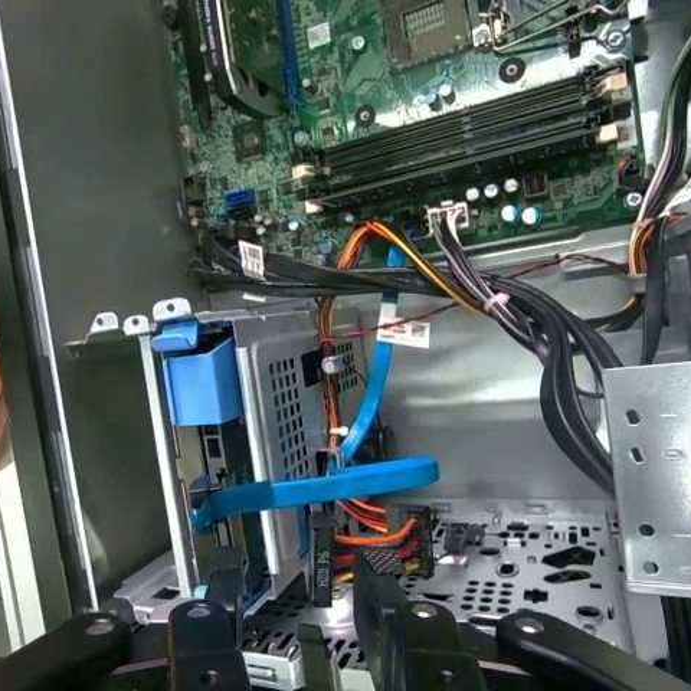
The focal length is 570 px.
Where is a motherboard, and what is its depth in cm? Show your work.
Location: (333, 114)
Endpoints: (182, 132), (639, 132)
Size in pixels = 639 - 182 = 457 px
Actual size: about 24.8 cm
Depth = focal length * actual size / size in pixels = 570 * 24.8 / 457 = 30.9 cm
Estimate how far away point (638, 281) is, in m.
0.235
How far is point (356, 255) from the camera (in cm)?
28.8
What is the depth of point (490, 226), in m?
0.285
